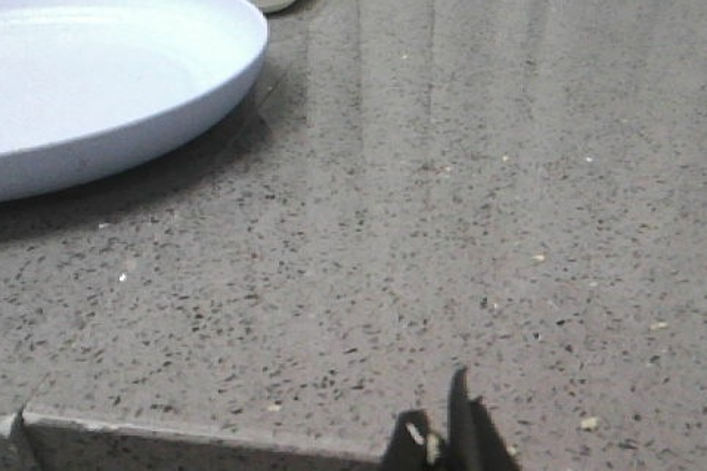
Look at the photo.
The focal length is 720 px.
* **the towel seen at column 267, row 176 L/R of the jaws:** not in frame
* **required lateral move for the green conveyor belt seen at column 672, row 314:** green conveyor belt not visible
